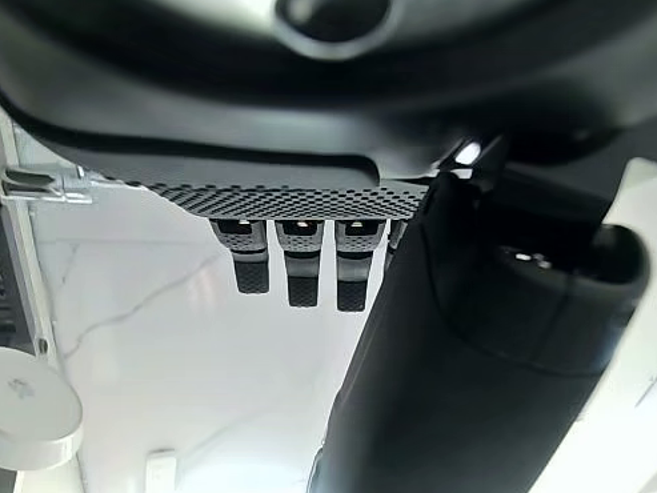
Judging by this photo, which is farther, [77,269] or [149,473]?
[149,473]

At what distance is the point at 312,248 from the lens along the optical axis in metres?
0.169

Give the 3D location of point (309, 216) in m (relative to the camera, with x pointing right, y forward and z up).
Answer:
(-0.006, 0.120, 0.008)

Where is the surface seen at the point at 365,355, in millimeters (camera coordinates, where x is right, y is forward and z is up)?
(6, 68, -19)

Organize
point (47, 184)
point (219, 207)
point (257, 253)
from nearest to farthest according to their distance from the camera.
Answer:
point (219, 207), point (257, 253), point (47, 184)

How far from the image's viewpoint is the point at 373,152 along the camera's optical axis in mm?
61

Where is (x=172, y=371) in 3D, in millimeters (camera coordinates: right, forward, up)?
(-356, 887, -284)

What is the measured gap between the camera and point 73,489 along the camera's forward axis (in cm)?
81.8

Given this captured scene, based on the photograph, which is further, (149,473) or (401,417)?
(149,473)

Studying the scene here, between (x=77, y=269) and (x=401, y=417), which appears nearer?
(x=401, y=417)

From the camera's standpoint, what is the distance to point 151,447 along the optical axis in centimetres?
95.4

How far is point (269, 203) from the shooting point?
0.104 metres

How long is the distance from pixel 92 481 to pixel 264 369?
0.492 m

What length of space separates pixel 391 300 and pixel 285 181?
0.095ft

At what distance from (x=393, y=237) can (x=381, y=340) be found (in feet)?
0.326

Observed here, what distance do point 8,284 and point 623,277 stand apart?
694mm

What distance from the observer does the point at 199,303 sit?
84.1cm

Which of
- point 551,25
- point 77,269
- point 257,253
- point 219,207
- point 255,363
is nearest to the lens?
point 551,25

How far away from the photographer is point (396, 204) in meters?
0.107

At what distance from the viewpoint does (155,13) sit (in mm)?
47

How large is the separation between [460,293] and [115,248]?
78.4 cm

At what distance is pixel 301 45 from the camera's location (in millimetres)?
49
